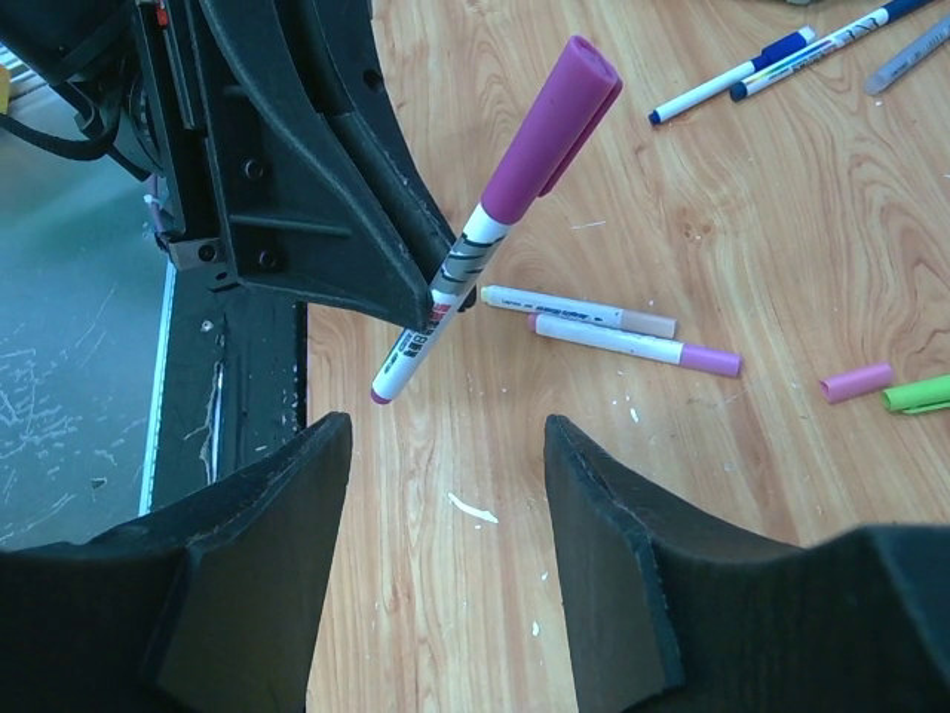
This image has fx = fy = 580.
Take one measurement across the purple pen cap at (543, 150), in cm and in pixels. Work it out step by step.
True size ≈ 4.0 cm
Opposite edges: (501, 222), (601, 55)
Apparent size = √((601 - 501)² + (222 - 55)²) = 195 px
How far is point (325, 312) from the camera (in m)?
0.42
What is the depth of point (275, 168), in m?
0.18
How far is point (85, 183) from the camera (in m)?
0.59
